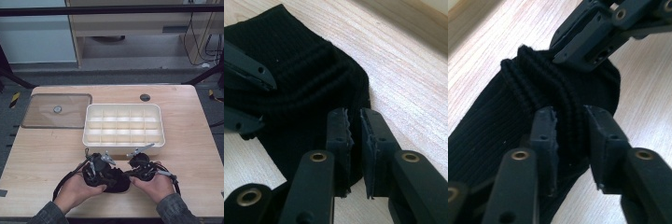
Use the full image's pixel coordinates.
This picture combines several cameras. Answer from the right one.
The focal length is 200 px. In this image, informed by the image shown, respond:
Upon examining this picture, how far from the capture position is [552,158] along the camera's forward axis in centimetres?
7.4

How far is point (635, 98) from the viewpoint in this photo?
165 millimetres

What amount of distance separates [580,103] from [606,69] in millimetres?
29

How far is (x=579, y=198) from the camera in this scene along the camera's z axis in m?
0.141

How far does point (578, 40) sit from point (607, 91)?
32mm

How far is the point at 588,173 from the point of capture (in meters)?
0.146

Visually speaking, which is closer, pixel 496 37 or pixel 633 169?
pixel 633 169

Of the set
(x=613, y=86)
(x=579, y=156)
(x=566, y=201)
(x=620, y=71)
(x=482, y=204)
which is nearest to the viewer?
(x=482, y=204)

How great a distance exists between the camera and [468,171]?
95mm

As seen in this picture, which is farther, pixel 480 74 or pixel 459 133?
pixel 480 74

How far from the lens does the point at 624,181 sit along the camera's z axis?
7.1 cm

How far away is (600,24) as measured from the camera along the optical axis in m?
0.101

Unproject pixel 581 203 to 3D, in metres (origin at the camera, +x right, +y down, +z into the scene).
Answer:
(0.015, 0.064, 0.141)

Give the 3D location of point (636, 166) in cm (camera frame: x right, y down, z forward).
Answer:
(2.4, 1.7, 6.4)

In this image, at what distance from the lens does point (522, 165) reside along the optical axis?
6.3 centimetres

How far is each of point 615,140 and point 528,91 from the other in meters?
0.047

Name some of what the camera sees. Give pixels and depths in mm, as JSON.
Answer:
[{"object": "black ribbed sock", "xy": [538, 98], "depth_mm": 97}]

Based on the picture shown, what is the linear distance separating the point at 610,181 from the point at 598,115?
0.029 m
